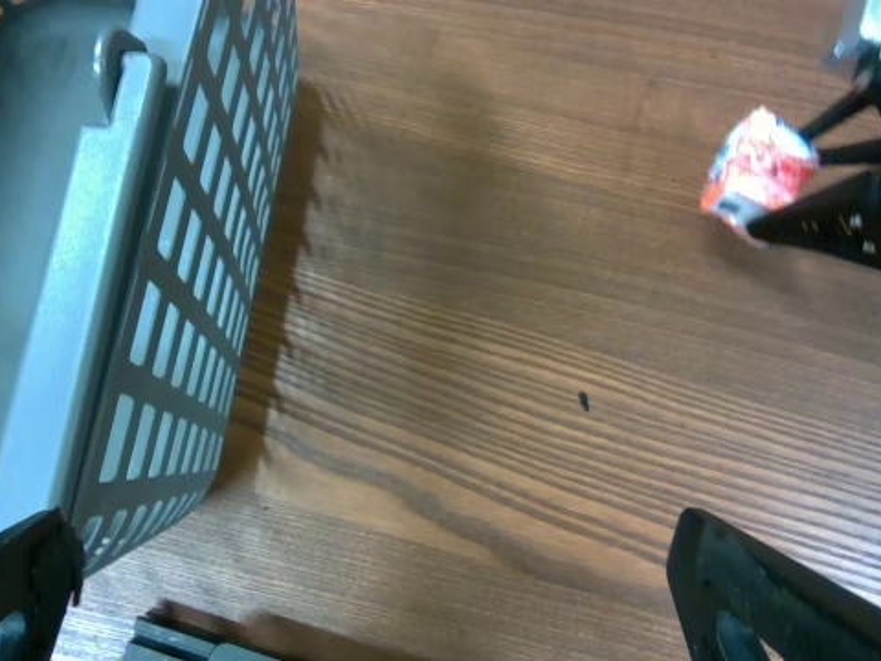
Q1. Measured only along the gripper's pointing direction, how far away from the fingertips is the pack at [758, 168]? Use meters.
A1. approximately 0.290 m

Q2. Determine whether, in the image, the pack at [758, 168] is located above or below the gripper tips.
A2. above

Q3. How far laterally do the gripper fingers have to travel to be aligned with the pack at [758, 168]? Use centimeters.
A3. right: 23.1 cm

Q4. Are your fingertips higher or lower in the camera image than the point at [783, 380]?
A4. lower

